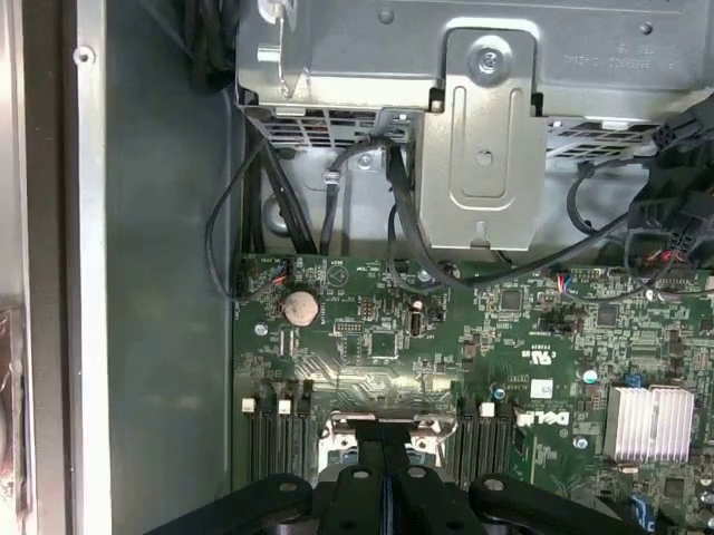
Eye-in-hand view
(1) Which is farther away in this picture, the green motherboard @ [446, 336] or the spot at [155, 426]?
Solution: green motherboard @ [446, 336]
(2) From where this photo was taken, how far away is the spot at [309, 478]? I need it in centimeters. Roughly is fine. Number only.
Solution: 27
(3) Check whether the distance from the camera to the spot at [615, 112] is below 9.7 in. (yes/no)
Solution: Yes.
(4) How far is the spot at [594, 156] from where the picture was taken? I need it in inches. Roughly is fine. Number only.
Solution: 10
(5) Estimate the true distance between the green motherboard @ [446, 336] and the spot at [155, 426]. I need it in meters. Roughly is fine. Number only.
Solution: 0.17
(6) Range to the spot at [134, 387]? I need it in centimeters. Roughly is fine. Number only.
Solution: 14
